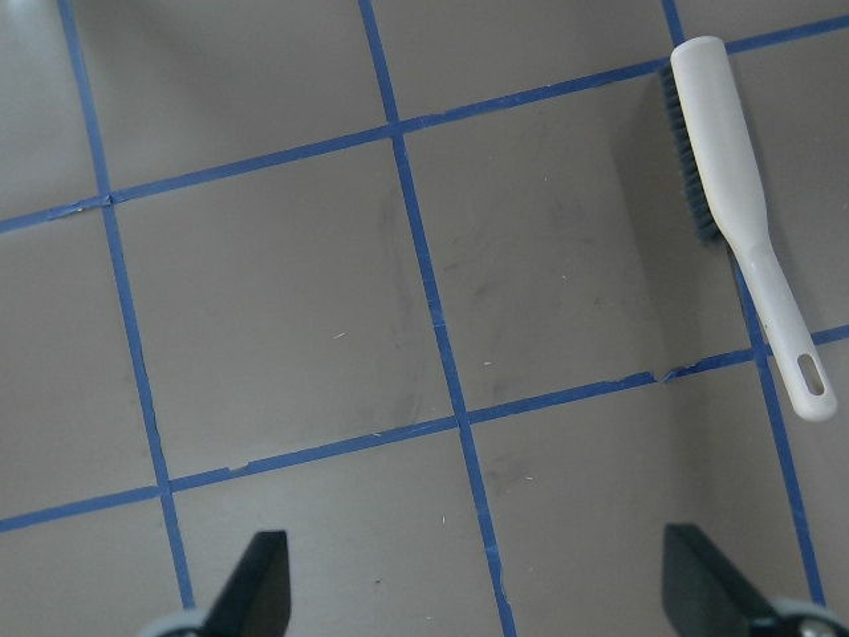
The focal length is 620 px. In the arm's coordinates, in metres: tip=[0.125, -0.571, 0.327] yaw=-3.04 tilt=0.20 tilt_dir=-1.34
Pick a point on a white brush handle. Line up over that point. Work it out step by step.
White brush handle: pixel (803, 374)
Spot straight below the gripper: (459, 433)
Gap right in the image ≈ 0.227 m
Gap up in the image ≈ 0.039 m
Image right, in the arm's axes = (cos(yaw), sin(yaw)) = (cos(-3.04), sin(-3.04)) = (-0.995, -0.101)
Image up, in the arm's axes = (-sin(yaw), cos(yaw)) = (0.101, -0.995)
Move = gap right × image right + gap up × image up = 0.227 × (-0.995, -0.101) + 0.039 × (0.101, -0.995) = (-0.222, -0.062) m
New position = tip + move = (0.125, -0.571) + (-0.222, -0.062) = (-0.097, -0.633) m
Distance to move = √((-0.222)² + (-0.062)²) = 0.230 m
Lined up before moving (within 0.02 m)? 0.230 ≥ 0.02, so no
